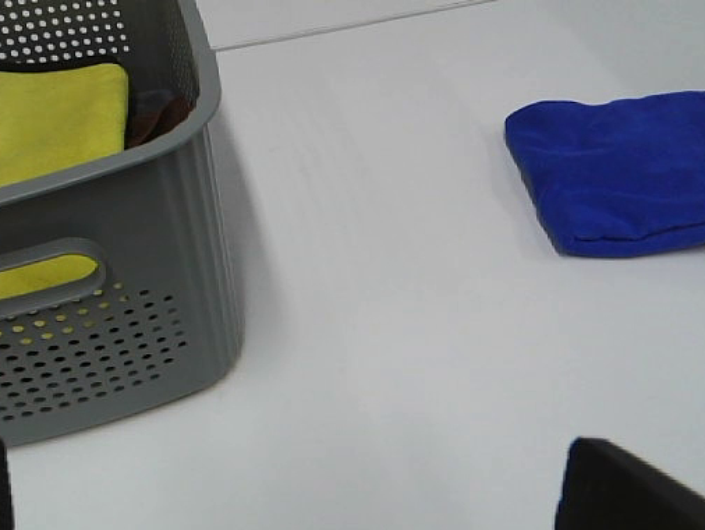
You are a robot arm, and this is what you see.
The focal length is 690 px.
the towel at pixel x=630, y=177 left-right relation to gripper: Right.
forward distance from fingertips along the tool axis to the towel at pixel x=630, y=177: 14.3 in.
